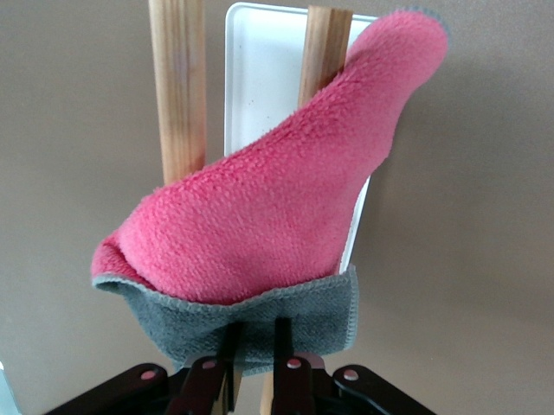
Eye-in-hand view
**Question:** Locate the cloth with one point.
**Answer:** column 278, row 207

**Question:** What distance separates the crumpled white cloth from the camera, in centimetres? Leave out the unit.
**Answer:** Can't see any crumpled white cloth

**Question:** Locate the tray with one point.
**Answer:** column 265, row 78

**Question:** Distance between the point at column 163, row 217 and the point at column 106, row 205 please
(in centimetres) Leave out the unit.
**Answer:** 24.2

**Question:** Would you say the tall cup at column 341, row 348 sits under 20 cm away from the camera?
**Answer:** Not found

